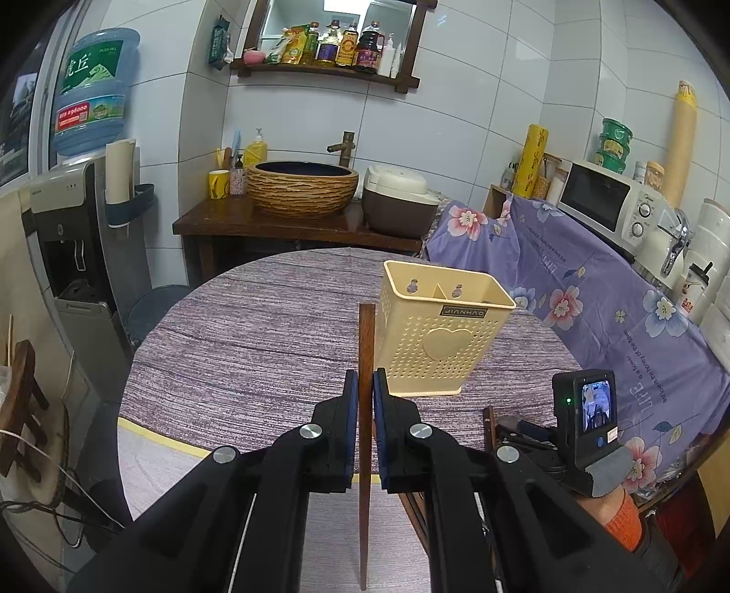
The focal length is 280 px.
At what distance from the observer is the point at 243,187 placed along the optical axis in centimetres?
93.4

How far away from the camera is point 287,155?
3.347 ft

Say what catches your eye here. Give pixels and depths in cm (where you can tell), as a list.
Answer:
- brown wooden chopstick [366, 337]
- rice cooker [397, 200]: 72.8 cm
- basin [301, 187]: 72.5 cm
- water dispenser [68, 227]
- cream perforated utensil holder [444, 337]: 28.2 cm
- microwave [612, 205]

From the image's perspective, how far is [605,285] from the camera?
23.72 inches

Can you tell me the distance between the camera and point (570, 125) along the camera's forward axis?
0.81 metres

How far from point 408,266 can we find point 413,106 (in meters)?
1.05

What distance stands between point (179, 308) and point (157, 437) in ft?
0.77

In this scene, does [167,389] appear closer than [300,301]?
Yes

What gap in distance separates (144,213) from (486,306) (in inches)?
39.59

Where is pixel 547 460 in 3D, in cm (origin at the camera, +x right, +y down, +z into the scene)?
(15.8, 13.5, 17.8)

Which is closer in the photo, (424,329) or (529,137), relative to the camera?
(424,329)

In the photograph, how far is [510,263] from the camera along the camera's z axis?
3.064 feet

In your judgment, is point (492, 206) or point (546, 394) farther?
point (492, 206)

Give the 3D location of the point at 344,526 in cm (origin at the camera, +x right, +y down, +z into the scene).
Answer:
(-2.0, 20.2, 19.8)

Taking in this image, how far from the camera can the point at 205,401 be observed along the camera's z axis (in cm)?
27.5

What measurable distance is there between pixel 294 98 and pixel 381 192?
2.097 ft

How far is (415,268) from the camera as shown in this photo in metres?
0.31

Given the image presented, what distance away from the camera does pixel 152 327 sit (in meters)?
0.66
